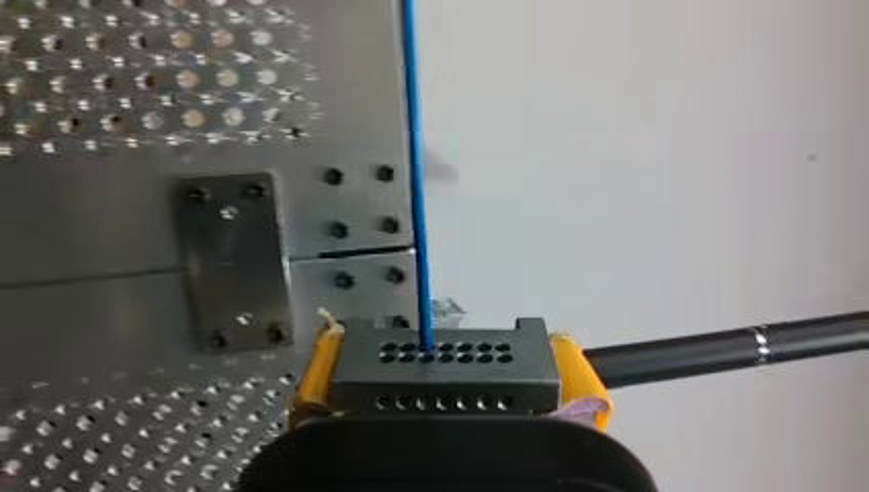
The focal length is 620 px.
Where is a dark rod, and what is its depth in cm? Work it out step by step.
Pixel: (738, 343)
Opposite edges: (726, 331), (731, 370)
Size in pixels = √((731 − 726)² + (370 − 331)²) = 39 px
Real size ≈ 2.8 cm
Distance from the camera = focal length × real size ÷ size in pixels = 620 × 2.8 ÷ 39 = 44.5 cm
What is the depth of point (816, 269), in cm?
45.6
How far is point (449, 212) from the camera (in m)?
0.387
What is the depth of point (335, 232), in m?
0.354
